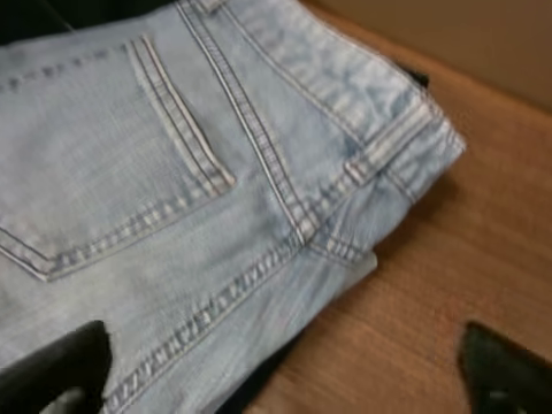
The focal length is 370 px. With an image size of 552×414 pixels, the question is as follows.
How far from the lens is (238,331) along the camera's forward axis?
175mm

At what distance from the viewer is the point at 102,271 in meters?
0.188

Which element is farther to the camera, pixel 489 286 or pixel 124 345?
pixel 489 286

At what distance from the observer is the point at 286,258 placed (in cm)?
17.8

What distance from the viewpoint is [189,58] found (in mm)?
221

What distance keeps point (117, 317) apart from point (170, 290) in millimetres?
28

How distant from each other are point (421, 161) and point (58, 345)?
0.163m

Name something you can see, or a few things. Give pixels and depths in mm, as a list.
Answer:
- back pocket (70, 173): 204 mm

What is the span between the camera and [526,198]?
228 millimetres

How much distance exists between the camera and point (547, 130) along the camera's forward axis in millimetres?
240

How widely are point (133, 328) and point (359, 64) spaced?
0.557ft

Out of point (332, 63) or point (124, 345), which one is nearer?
point (124, 345)

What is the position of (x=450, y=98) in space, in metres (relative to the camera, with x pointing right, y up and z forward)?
(0.121, 0.075, 0.254)

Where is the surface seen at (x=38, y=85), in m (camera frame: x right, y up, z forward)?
(-0.142, 0.073, 0.227)

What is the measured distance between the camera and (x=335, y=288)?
18.2 centimetres

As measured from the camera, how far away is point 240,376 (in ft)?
0.574

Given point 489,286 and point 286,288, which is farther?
point 489,286

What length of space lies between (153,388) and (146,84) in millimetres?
158
